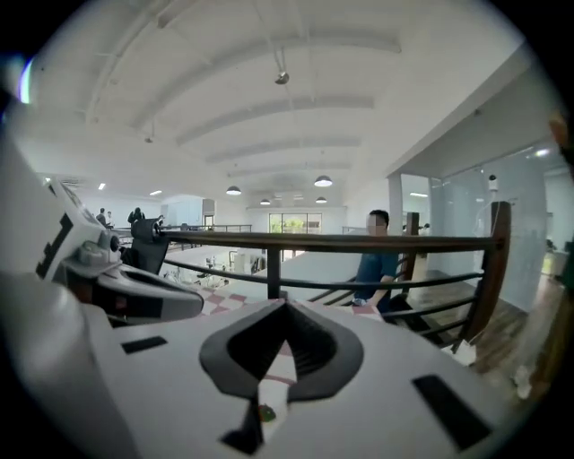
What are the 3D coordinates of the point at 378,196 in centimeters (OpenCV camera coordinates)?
(227.8, -84.8, 301.4)

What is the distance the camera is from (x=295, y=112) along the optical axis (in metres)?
2.503

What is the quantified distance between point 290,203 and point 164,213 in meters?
6.300

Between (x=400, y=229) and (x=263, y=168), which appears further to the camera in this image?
(x=263, y=168)

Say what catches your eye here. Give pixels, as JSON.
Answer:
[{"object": "strawberry", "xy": [266, 411]}]

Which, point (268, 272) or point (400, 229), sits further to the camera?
point (400, 229)

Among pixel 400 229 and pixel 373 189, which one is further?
pixel 373 189

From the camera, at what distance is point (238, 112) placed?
2431mm

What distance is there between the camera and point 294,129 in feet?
10.120

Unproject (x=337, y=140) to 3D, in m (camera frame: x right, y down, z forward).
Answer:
(1.428, -2.648, 3.426)

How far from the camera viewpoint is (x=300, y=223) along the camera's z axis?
249.36 inches

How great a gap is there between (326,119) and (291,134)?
1.064 meters

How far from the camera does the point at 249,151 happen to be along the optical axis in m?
4.078

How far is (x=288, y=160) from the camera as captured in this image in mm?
4525

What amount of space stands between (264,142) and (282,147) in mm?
619

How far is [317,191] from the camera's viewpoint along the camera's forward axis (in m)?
6.196

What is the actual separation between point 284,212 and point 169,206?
5.786m

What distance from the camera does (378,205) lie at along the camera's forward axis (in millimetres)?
3073
